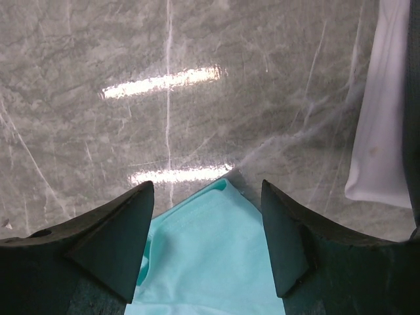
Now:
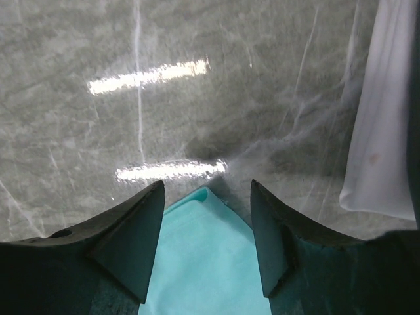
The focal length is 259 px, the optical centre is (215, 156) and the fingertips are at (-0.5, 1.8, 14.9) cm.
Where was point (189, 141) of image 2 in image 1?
[210, 137]
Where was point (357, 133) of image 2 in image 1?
[360, 130]
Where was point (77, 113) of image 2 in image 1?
[113, 111]
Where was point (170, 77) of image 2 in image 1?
[196, 80]
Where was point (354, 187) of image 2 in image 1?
[357, 178]
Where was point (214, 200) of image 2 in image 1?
[232, 190]
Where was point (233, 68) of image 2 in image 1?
[252, 73]
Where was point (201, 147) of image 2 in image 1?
[221, 142]
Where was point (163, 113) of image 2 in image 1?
[189, 112]
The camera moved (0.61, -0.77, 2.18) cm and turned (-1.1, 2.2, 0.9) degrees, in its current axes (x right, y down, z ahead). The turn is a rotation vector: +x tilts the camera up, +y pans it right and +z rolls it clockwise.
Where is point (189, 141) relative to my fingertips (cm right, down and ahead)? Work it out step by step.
Match in image 1: (210, 137)
Lens distortion: small
With the camera's turn undone = (210, 137) rotated by (1.1, -2.2, -0.9) degrees = (200, 132)
Parallax in x = 200 - 189 = 11 px
Pixels from centre = 200 - 215 = -15 px
Depth = (focal length * move right - pixels from centre * move ahead) / parallax = (259 * 0.61 - (-15) * 2.18) / 11 = (157.99 - (-32.7)) / 11 = 190.69 / 11 = 17.3 cm
Right of the camera = (x - centre x) * depth / focal length = (189 - 215) * 17.3 / 259 = -1.7 cm
Down from the camera = (y - centre y) * depth / focal length = (141 - 156) * 17.3 / 259 = -1.0 cm
Offset = (right, down, depth) - fingertips = (-1.7, -1.0, 17.3) - (-0.5, 1.8, 14.9) = (-1.2, -2.8, 2.4) cm
Between the fingers? no
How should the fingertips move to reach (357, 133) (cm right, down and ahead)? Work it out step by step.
Match in image 1: (360, 130)
Lens distortion: small
With the camera's turn undone = (360, 130) rotated by (1.1, -2.2, -0.9) degrees = (347, 123)
Parallax in x = 347 - 357 = -10 px
Pixels from centre = 347 - 215 = 132 px
Depth = (focal length * move right - pixels from centre * move ahead) / parallax = (259 * 0.61 - 132 * 2.18) / (-10) = (157.99 - 287.76) / (-10) = -129.77 / (-10) = 13.0 cm
Right of the camera = (x - centre x) * depth / focal length = (357 - 215) * 13.0 / 259 = 7.1 cm
Down from the camera = (y - centre y) * depth / focal length = (133 - 156) * 13.0 / 259 = -1.2 cm
Offset = (right, down, depth) - fingertips = (7.1, -1.2, 13.0) - (-0.5, 1.8, 14.9) = (7.6, -3.0, -1.9) cm
Between the fingers? no
